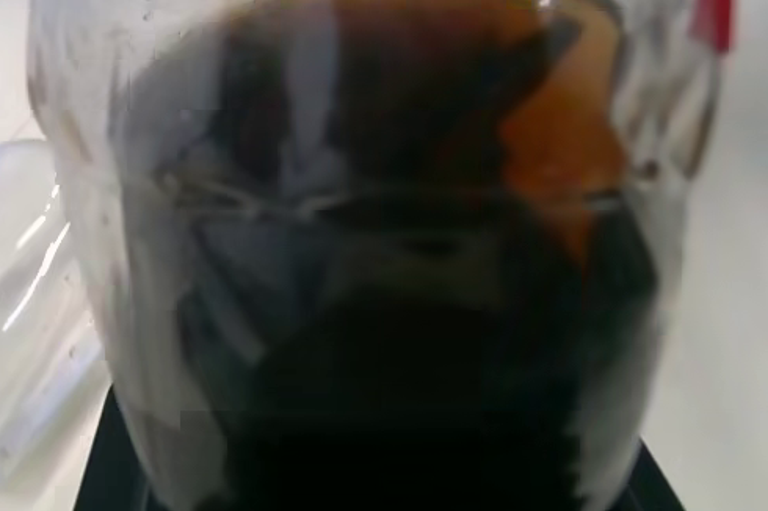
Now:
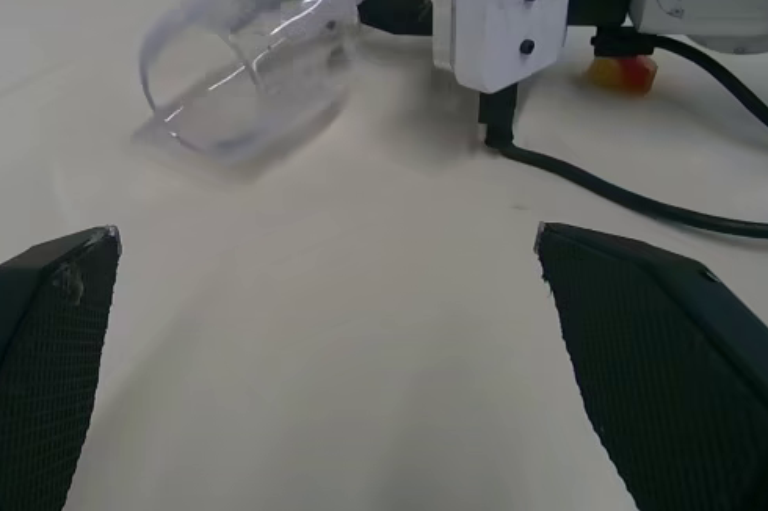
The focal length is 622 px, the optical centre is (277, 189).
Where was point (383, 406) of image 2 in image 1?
out of view
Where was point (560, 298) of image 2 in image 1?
on the gripper
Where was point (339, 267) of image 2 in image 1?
out of view
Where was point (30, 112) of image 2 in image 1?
out of view
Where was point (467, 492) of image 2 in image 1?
out of view
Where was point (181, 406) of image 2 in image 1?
out of view
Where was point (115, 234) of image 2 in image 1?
on the gripper
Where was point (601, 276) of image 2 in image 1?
on the gripper
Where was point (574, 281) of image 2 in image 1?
on the gripper
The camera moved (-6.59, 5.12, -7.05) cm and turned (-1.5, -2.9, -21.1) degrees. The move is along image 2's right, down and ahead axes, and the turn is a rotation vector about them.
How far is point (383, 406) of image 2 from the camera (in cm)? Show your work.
In image 1: out of view, so can't triangulate
Estimated depth ≈ 16.8 cm
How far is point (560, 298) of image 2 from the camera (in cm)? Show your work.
In image 1: it moves with the camera, so can't triangulate
Estimated depth ≈ 9.7 cm
